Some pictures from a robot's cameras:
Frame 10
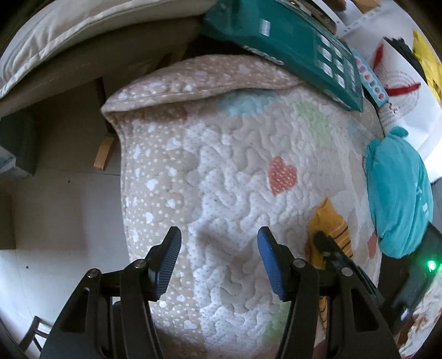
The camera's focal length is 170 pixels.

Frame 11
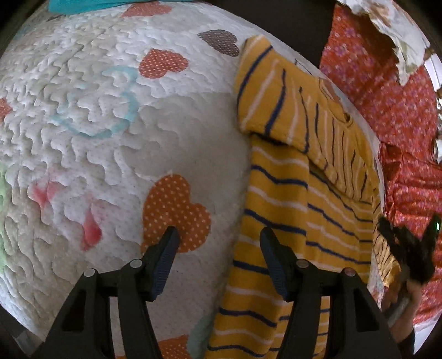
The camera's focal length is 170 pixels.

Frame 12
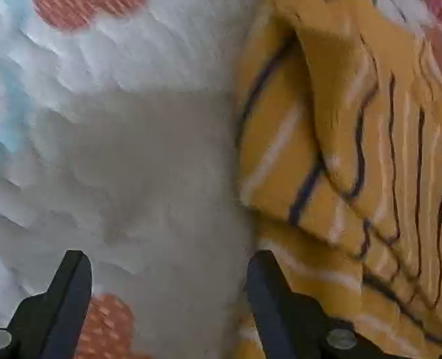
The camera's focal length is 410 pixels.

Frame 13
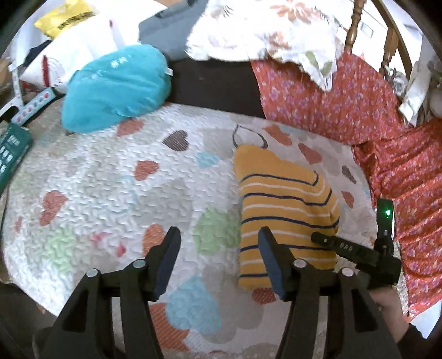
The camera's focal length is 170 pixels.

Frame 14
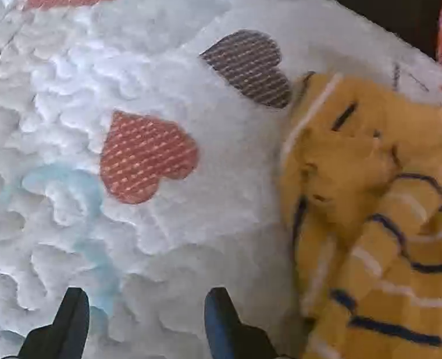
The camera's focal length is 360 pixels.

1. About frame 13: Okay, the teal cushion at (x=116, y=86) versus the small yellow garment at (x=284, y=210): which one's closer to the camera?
The small yellow garment
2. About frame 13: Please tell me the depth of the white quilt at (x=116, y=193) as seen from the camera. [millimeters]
About 298 mm
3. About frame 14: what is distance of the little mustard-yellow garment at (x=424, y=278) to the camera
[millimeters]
About 163 mm
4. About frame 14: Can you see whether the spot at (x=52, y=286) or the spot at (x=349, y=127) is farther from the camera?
The spot at (x=349, y=127)
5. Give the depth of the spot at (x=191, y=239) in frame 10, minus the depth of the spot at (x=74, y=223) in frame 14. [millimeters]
-24 mm
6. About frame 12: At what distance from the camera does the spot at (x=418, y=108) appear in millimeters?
About 274 mm
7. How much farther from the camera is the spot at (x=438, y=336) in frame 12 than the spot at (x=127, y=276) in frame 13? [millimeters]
203 mm
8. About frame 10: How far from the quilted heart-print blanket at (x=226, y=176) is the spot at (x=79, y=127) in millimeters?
About 459 mm
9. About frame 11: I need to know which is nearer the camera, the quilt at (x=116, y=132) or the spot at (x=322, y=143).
The quilt at (x=116, y=132)
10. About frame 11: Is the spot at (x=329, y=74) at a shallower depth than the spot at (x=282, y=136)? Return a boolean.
False
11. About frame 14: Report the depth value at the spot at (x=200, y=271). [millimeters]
About 172 mm
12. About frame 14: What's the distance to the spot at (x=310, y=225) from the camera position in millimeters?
About 183 mm
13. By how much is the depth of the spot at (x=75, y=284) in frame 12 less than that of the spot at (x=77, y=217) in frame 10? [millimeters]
214 mm
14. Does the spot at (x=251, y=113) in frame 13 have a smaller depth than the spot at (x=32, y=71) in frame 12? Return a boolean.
False
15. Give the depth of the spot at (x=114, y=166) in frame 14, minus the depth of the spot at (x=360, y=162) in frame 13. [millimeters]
-332 mm
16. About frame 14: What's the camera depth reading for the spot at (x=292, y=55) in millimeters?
About 284 mm
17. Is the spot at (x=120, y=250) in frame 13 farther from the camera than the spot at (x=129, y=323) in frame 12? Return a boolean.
True
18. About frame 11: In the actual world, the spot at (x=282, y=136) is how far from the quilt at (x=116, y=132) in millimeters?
About 143 mm
